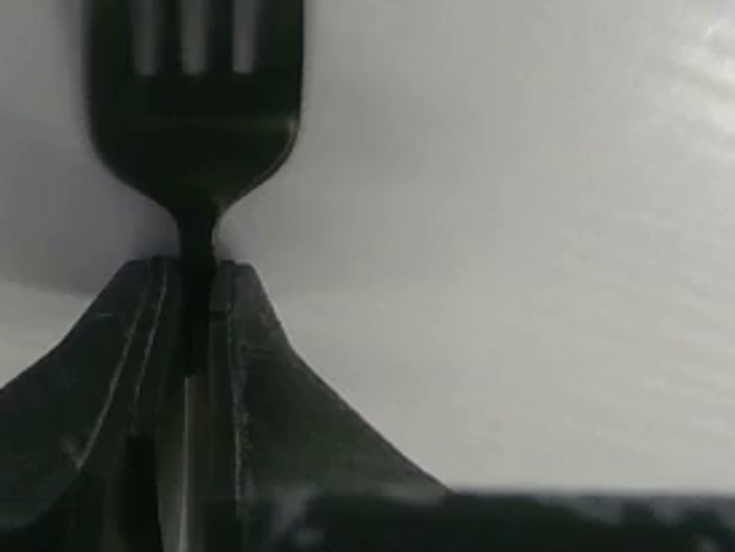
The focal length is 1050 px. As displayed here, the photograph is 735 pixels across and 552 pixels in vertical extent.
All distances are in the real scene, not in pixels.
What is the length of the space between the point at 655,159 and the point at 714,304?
3.3 centimetres

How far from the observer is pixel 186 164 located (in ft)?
0.415

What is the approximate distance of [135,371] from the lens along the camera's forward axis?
0.323 feet

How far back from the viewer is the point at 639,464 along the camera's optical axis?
195mm

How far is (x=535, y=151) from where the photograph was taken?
145 mm

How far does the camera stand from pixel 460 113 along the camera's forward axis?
13.9 cm

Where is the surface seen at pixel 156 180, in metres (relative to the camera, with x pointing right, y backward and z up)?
(-0.026, -0.128, 0.012)

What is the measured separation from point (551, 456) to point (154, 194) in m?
0.093

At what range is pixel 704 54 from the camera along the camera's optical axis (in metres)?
0.139

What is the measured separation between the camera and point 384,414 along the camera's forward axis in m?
0.176

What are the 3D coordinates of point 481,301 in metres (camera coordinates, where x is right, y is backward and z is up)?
(0.017, -0.162, -0.003)

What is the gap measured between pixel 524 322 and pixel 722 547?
5.22 inches

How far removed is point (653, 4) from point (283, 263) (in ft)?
0.197

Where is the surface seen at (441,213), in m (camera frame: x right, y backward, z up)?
(0.010, -0.149, 0.009)

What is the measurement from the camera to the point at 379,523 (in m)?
0.034

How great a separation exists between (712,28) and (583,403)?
69 millimetres

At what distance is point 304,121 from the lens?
0.135 metres
